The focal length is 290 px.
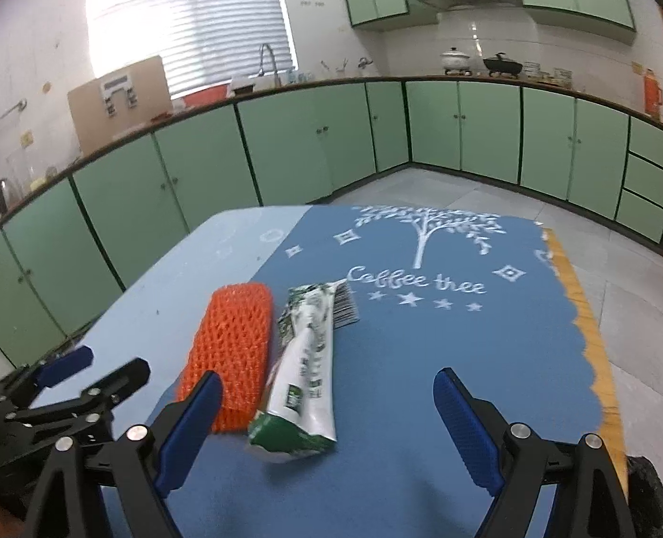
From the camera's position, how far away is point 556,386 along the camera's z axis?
5.61 inches

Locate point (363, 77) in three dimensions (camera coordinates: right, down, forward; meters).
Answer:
(0.220, -1.302, 1.656)

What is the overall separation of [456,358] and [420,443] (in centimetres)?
6.8

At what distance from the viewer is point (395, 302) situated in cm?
23.9

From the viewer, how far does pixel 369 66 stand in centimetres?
220.1

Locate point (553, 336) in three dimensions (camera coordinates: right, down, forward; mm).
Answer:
(176, 50, 176)

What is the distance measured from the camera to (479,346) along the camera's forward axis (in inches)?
7.32

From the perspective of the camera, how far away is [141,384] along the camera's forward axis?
137mm

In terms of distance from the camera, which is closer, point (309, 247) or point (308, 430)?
point (308, 430)

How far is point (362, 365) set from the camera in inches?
7.54

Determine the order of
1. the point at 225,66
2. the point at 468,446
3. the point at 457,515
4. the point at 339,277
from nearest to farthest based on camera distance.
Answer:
the point at 468,446
the point at 457,515
the point at 339,277
the point at 225,66

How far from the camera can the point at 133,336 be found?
0.845 feet

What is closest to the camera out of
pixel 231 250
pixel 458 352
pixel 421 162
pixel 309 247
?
pixel 458 352

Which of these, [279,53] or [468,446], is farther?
[279,53]

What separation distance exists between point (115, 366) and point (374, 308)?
0.264 metres

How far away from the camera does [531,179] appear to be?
150.3cm

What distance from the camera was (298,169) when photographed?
5.235 feet

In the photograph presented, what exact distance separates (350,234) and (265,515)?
296 millimetres

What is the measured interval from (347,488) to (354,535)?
2.9 cm

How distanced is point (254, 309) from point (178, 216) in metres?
1.284

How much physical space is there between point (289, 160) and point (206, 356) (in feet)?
4.974

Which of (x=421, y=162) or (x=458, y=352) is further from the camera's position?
(x=421, y=162)

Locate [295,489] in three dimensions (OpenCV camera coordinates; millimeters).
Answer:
(-19, 119, 124)
